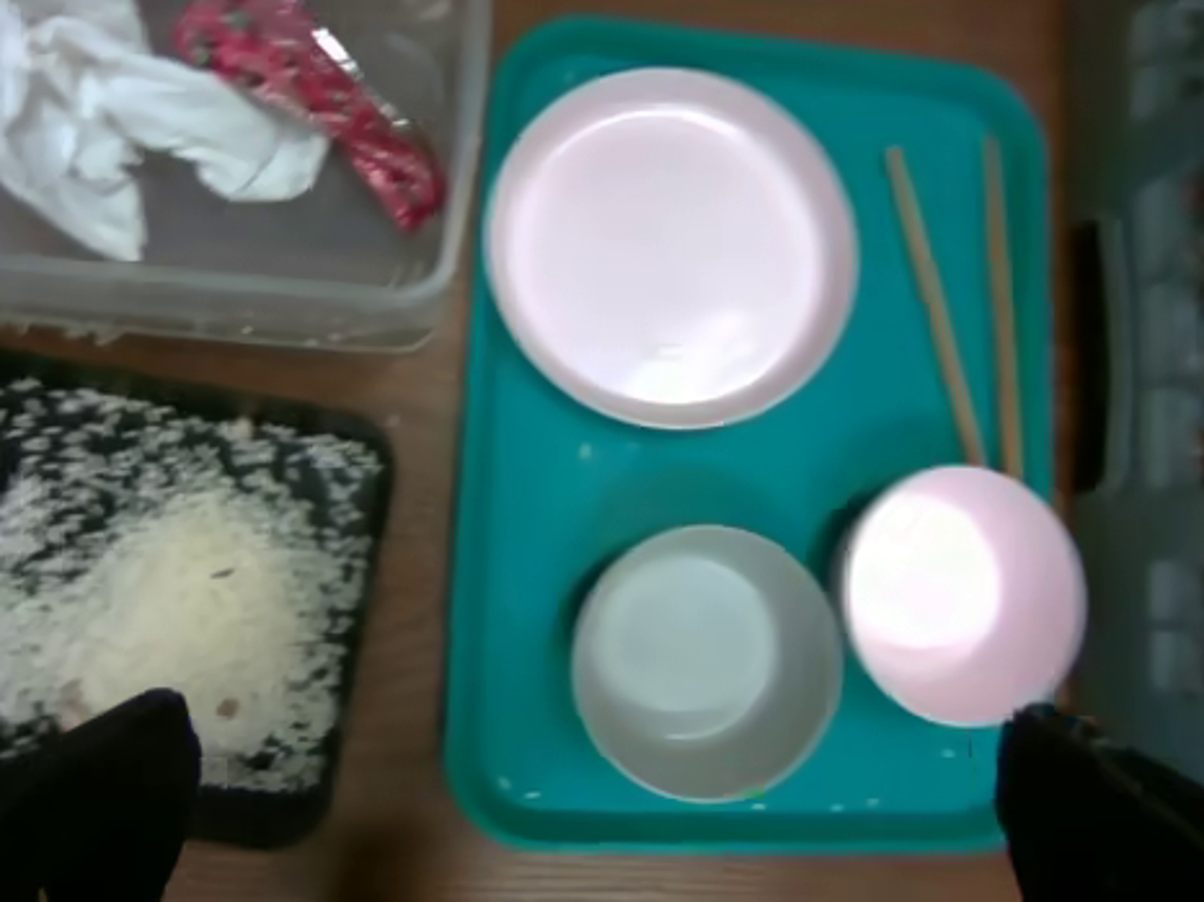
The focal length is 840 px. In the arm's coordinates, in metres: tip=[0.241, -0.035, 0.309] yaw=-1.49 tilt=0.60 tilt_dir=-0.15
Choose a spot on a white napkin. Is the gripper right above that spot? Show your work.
White napkin: at (73, 99)
Where the gripper would land: (495, 588)
Offset right in the image ≈ -0.189 m
Offset up in the image ≈ 0.209 m
Image right, in the arm's axes = (cos(yaw), sin(yaw)) = (cos(-1.49), sin(-1.49)) = (0.081, -0.997)
Image up, in the arm's axes = (-sin(yaw), cos(yaw)) = (0.997, 0.081)
Move = offset right × image right + offset up × image up = -0.189 × (0.081, -0.997) + 0.209 × (0.997, 0.081) = (0.193, 0.205) m
Target = tip + move = (0.241, -0.035) + (0.193, 0.205) = (0.434, 0.170) m
Length of the move = √(0.193² + 0.205²) = 0.282 m
Lined up (within 0.02 m)? 0.282 ≥ 0.02, so no
